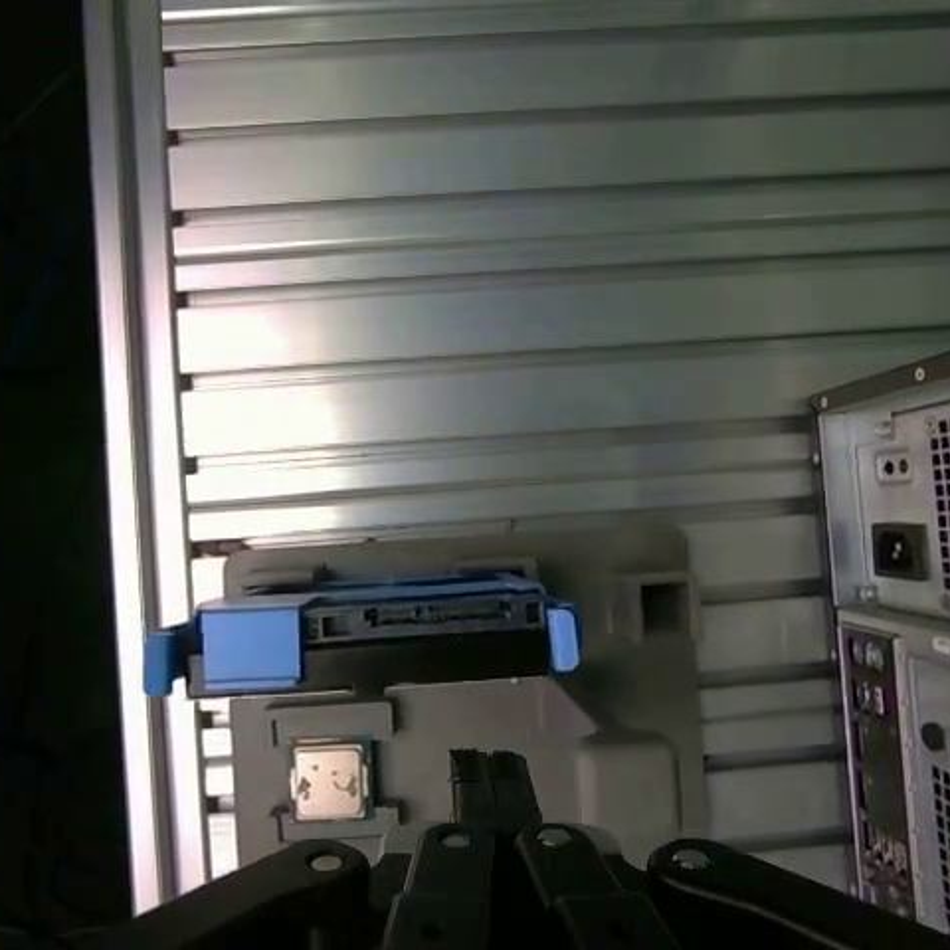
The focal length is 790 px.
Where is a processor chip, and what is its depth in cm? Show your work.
Position in the image: (331, 770)
Opposite edges: (291, 781), (369, 781)
Apparent span = 369 − 291 = 78 px
True span ≈ 3.4 cm
Depth = focal length × true span ÷ apparent span = 790 × 3.4 ÷ 78 = 34.4 cm
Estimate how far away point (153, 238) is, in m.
0.373
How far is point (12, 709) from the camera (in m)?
1.164
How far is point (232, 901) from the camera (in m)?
0.095
